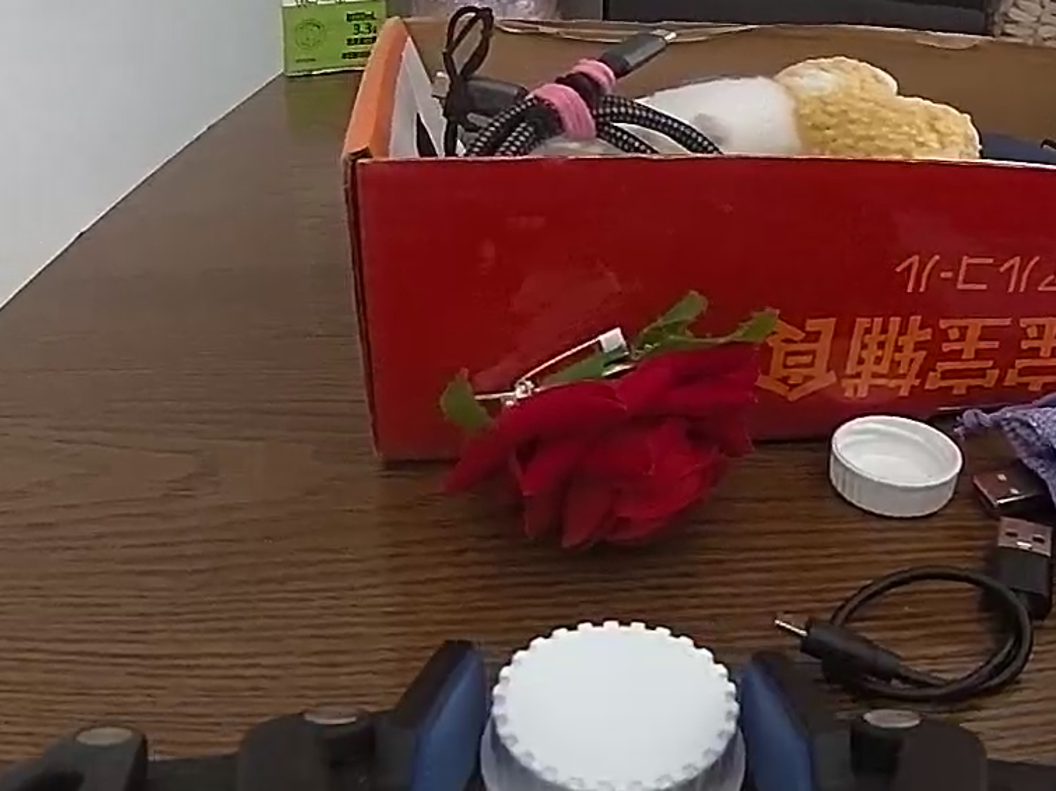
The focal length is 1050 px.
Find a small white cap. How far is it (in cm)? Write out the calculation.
Location: (884, 463)
Edges: (830, 456), (957, 477)
Span in pixels = √((957 − 830)² + (477 − 456)²) = 129 px
Physical span ≈ 2.9 cm
Distance = focal length × physical span / span in pixels = 1050 × 2.9 / 129 = 23.6 cm
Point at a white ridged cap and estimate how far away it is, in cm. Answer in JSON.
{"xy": [611, 735], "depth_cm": 14.1}
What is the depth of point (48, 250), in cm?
81.9
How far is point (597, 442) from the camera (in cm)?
18.8
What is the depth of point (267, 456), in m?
0.241
